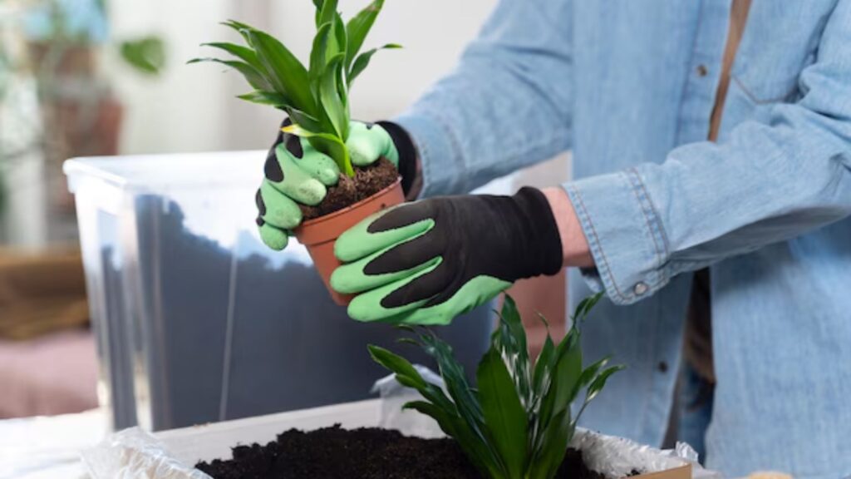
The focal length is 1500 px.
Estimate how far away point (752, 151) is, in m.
1.261
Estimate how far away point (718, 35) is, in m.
1.408
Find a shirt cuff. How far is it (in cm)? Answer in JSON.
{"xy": [622, 235], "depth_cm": 126.4}
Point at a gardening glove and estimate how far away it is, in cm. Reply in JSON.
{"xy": [445, 255], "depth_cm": 117.4}
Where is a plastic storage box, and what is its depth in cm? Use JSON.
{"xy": [213, 298], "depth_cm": 144.4}
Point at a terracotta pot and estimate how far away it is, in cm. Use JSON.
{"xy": [335, 228], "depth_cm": 116.1}
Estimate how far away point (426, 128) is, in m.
1.443
